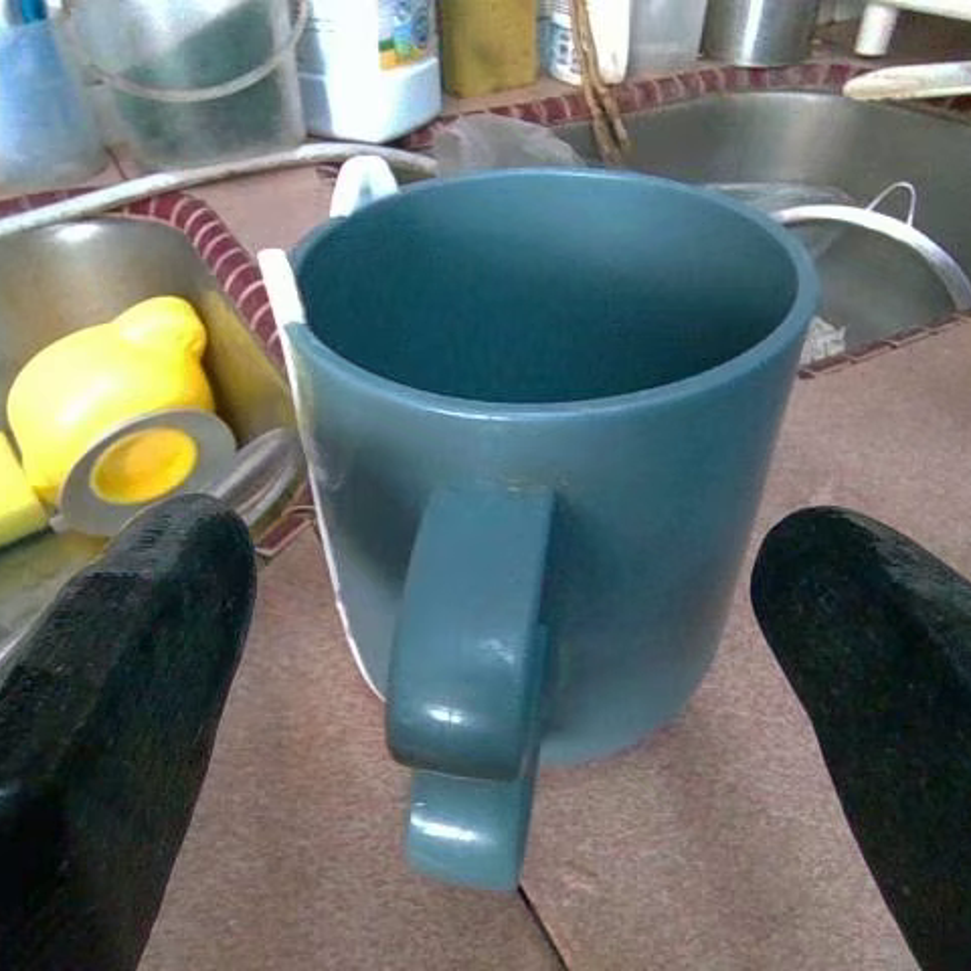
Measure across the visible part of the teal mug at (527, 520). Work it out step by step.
Physical size ~ 7.2 cm
Edge pixels: (307, 457), (735, 581)
Apparent size = sqrt((735 - 307)**2 + (581 - 457)**2) = 446 px
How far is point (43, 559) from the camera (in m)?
0.45
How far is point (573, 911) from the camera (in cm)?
14.2
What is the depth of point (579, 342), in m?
0.17
